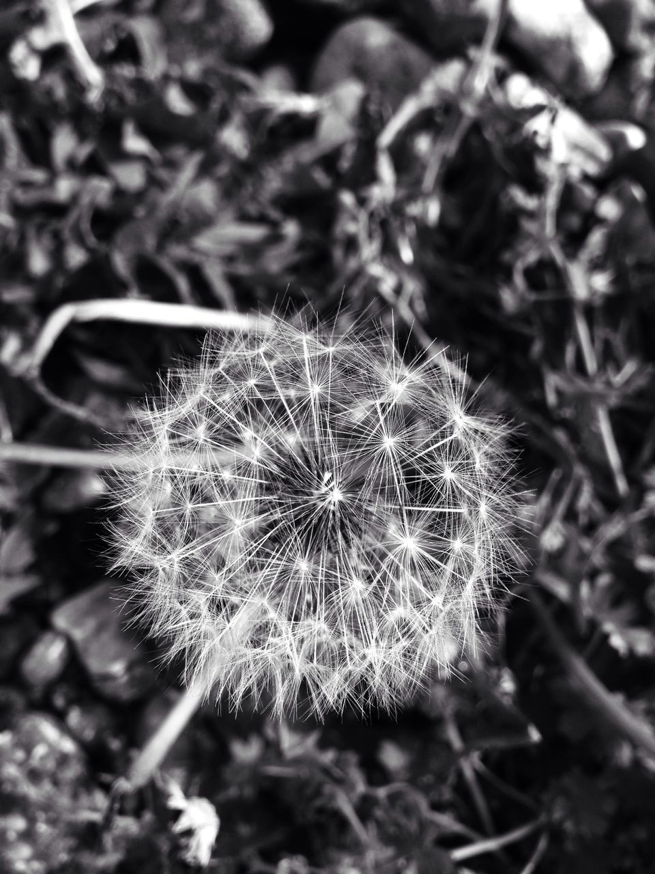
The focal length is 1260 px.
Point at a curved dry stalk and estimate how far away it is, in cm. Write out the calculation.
Location: (130, 317)
Edges: (24, 366), (263, 315)
Span in pixels = √((263 - 24)² + (366 - 315)²) = 244 px
True span ≈ 3.2 cm
Distance = focal length × true span / span in pixels = 1260 × 3.2 / 244 = 16.5 cm
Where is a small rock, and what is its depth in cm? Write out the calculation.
Location: (371, 60)
Edges: (318, 54), (431, 67)
Span in pixels = √((431 - 318)² + (67 - 54)²) = 114 px
True span ≈ 1.6 cm
Distance = focal length × true span / span in pixels = 1260 × 1.6 / 114 = 17.7 cm
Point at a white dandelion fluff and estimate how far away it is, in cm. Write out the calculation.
Location: (314, 519)
Edges: (133, 449), (503, 571)
Span in pixels = √((503 - 133)² + (571 - 449)²) = 390 px
True span ≈ 4.0 cm
Distance = focal length × true span / span in pixels = 1260 × 4.0 / 390 = 12.9 cm
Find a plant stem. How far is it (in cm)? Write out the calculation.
Location: (161, 741)
Edges: (122, 793), (202, 685)
Span in pixels = √((202 - 122)² + (793 - 685)²) = 134 px
True span ≈ 1.7 cm
Distance = focal length × true span / span in pixels = 1260 × 1.7 / 134 = 16.0 cm
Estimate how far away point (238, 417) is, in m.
0.135
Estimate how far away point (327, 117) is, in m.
0.176
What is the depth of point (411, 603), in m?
0.129
